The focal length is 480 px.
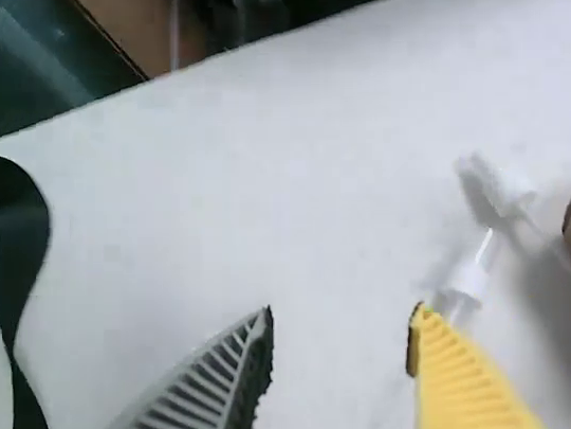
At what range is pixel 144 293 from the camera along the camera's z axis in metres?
0.357

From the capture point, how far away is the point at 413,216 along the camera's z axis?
0.985ft

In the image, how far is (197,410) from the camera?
8.9 cm

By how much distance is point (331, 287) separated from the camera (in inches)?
11.84

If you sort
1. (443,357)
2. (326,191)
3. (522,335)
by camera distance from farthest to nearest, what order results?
1. (326,191)
2. (522,335)
3. (443,357)

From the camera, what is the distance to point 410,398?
9.99 inches

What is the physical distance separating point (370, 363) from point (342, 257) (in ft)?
0.228

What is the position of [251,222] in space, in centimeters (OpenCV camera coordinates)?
(-2.5, 0.6, 35.0)

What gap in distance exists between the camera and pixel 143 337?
340 millimetres

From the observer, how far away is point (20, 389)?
1.151 ft

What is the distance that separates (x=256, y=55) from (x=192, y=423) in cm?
39.0

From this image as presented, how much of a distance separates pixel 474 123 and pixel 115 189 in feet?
0.972

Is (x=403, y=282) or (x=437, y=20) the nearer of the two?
(x=403, y=282)

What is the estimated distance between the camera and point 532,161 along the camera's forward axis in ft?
0.944

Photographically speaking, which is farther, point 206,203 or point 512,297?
point 206,203

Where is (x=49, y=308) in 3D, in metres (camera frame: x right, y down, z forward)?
(-0.186, 0.075, 0.386)

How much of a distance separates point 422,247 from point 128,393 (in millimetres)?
217

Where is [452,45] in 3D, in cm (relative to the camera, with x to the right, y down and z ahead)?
(12.3, -12.5, 35.2)

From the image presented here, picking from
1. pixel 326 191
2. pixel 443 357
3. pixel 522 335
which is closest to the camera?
pixel 443 357

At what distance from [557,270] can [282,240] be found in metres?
0.169

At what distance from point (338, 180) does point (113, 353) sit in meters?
0.202

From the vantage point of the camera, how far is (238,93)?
41.9 centimetres

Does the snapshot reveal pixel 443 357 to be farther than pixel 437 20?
No
